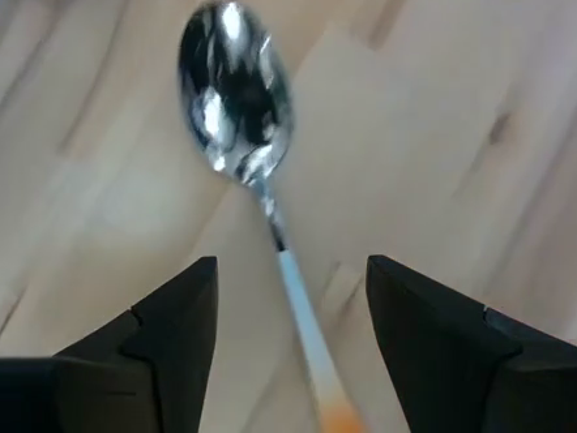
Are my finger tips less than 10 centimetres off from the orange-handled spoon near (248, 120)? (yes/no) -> Yes
